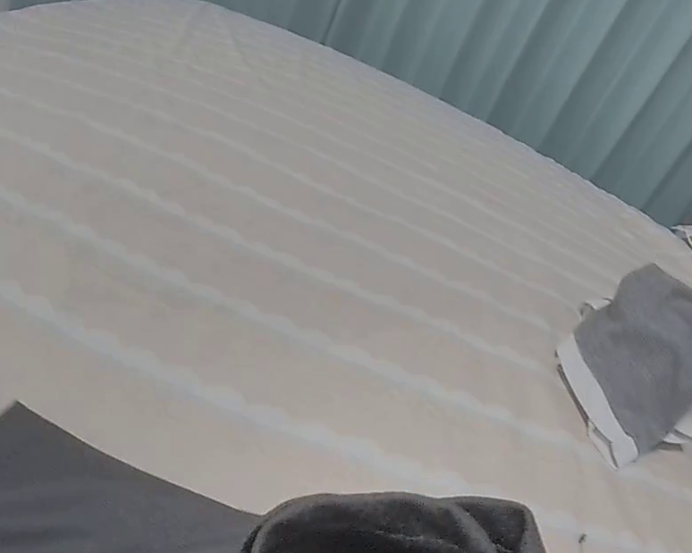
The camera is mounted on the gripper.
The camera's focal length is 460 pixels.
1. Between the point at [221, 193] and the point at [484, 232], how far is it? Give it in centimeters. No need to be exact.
31 cm
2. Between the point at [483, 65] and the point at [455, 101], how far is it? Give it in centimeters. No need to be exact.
15 cm
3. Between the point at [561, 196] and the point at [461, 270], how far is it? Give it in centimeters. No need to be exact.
51 cm
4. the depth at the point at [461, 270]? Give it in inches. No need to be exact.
19 in
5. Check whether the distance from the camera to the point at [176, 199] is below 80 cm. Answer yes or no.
Yes
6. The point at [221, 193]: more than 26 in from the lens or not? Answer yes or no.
No
